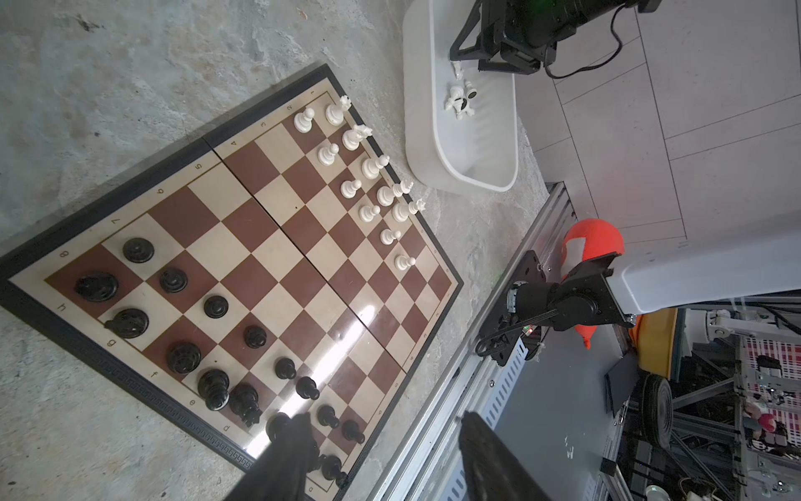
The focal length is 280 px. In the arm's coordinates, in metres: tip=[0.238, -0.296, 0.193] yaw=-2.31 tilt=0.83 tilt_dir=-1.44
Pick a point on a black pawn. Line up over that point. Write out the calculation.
Black pawn: pixel (137, 249)
Going straight down, the gripper lands at: (263, 358)
Error right in the image ≈ -0.085 m
Error up in the image ≈ 0.075 m
Image right, in the arm's axes = (cos(yaw), sin(yaw)) = (cos(-2.31), sin(-2.31)) = (-0.674, -0.739)
Image up, in the arm's axes = (-sin(yaw), cos(yaw)) = (0.739, -0.674)
Move = error right * image right + error up * image up = -0.085 * (-0.674, -0.739) + 0.075 * (0.739, -0.674) = (0.113, 0.012) m
New position = tip + move = (0.238, -0.296) + (0.113, 0.012) = (0.351, -0.284) m
Distance to move = sqrt(0.113^2 + 0.012^2) = 0.114 m
Lined up to begin with (within 0.02 m)? 0.114 >= 0.02, so no
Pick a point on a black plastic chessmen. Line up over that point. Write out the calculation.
Black plastic chessmen: pixel (129, 324)
Going straight down, the gripper lands at: (263, 358)
Error right in the image ≈ -0.085 m
Error up in the image ≈ 0.029 m
Image right, in the arm's axes = (cos(yaw), sin(yaw)) = (cos(-2.31), sin(-2.31)) = (-0.674, -0.739)
Image up, in the arm's axes = (-sin(yaw), cos(yaw)) = (0.739, -0.674)
Move = error right * image right + error up * image up = -0.085 * (-0.674, -0.739) + 0.029 * (0.739, -0.674) = (0.079, 0.043) m
New position = tip + move = (0.238, -0.296) + (0.079, 0.043) = (0.317, -0.253) m
Distance to move = sqrt(0.079^2 + 0.043^2) = 0.090 m
Lined up to begin with (within 0.02 m)? 0.090 >= 0.02, so no
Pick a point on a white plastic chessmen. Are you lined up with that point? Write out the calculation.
White plastic chessmen: pixel (335, 110)
Going straight down, the gripper lands at: (263, 358)
Error right in the image ≈ 0.050 m
Error up in the image ≈ 0.216 m
Image right, in the arm's axes = (cos(yaw), sin(yaw)) = (cos(-2.31), sin(-2.31)) = (-0.674, -0.739)
Image up, in the arm's axes = (-sin(yaw), cos(yaw)) = (0.739, -0.674)
Move = error right * image right + error up * image up = 0.050 * (-0.674, -0.739) + 0.216 * (0.739, -0.674) = (0.126, -0.183) m
New position = tip + move = (0.238, -0.296) + (0.126, -0.183) = (0.364, -0.479) m
Distance to move = sqrt(0.126^2 + (-0.183)^2) = 0.222 m
Lined up (within 0.02 m)? 0.222 >= 0.02, so no
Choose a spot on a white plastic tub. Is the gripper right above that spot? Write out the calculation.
White plastic tub: pixel (460, 153)
Going straight down, the gripper lands at: (263, 358)
Error right in the image ≈ 0.261 m
Error up in the image ≈ 0.249 m
Image right, in the arm's axes = (cos(yaw), sin(yaw)) = (cos(-2.31), sin(-2.31)) = (-0.674, -0.739)
Image up, in the arm's axes = (-sin(yaw), cos(yaw)) = (0.739, -0.674)
Move = error right * image right + error up * image up = 0.261 * (-0.674, -0.739) + 0.249 * (0.739, -0.674) = (0.008, -0.361) m
New position = tip + move = (0.238, -0.296) + (0.008, -0.361) = (0.246, -0.657) m
Distance to move = sqrt(0.008^2 + (-0.361)^2) = 0.361 m
Lined up (within 0.02 m)? 0.361 >= 0.02, so no
